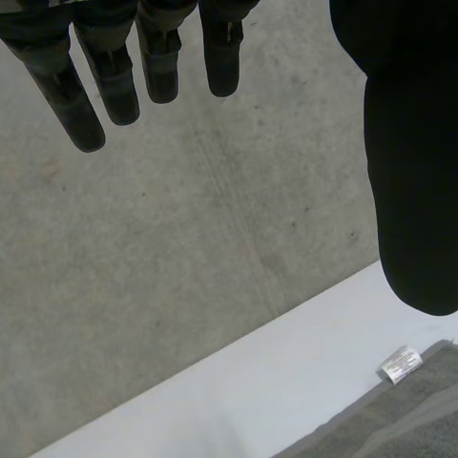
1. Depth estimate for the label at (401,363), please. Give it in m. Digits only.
0.454
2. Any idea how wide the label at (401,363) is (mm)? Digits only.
32
